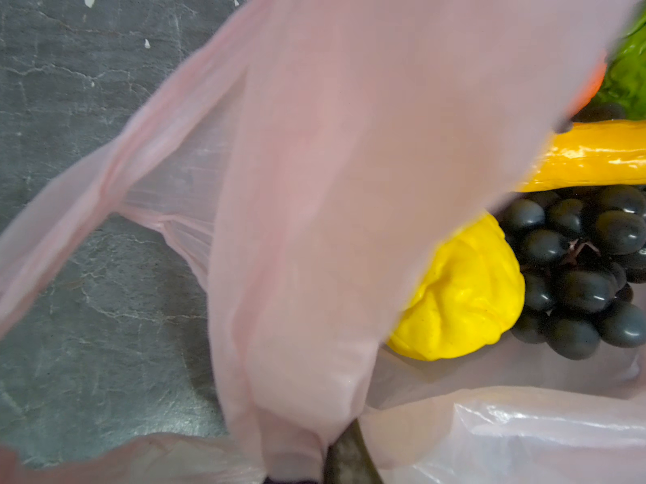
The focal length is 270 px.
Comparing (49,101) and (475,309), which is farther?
(49,101)

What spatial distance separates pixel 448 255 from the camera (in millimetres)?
104

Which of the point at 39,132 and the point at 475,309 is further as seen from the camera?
the point at 39,132

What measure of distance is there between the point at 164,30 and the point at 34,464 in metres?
0.19

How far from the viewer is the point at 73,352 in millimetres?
117

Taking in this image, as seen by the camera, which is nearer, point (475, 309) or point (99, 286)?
point (475, 309)

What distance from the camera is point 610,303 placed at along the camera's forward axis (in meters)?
0.11

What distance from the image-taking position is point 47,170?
4.76 inches

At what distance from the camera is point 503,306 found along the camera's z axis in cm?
10.1

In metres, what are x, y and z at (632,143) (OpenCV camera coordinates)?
(0.138, -0.041, 0.118)

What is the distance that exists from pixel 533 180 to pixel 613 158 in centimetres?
3.2

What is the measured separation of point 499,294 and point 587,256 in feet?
0.20

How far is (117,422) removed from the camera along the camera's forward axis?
0.12m

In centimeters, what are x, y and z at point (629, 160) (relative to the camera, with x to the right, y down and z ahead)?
(13.7, -3.4, 11.9)

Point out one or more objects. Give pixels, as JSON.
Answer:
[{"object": "thin pink plastic bag", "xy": [315, 210]}]

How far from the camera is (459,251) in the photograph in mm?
103

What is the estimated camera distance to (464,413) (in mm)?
94

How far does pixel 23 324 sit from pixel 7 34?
12.5 cm
